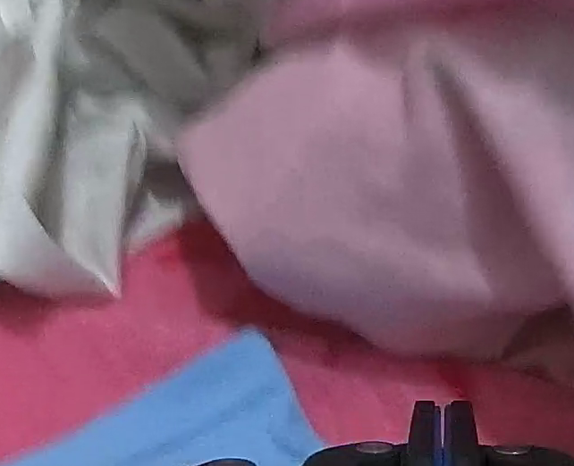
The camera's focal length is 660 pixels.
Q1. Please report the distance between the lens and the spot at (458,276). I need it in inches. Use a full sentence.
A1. The distance between the lens and the spot at (458,276) is 6.3 in.

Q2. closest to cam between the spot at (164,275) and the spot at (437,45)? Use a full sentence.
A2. For the spot at (164,275) versus the spot at (437,45), closer to the camera is the spot at (437,45).

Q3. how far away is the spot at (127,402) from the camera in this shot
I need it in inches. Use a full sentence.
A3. The camera sees the spot at (127,402) at a depth of 6.6 in.

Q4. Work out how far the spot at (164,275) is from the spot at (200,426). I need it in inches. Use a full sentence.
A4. Measured point to point, the spot at (164,275) and the spot at (200,426) are 2.2 in apart.

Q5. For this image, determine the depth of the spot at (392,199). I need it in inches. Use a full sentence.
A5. Seen from the camera, the spot at (392,199) lies at a depth of 6.4 in.

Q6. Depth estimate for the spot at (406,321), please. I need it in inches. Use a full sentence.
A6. Seen from the camera, the spot at (406,321) lies at a depth of 6.8 in.

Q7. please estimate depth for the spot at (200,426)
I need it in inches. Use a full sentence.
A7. The z-distance from the camera to the spot at (200,426) is 6.3 in.

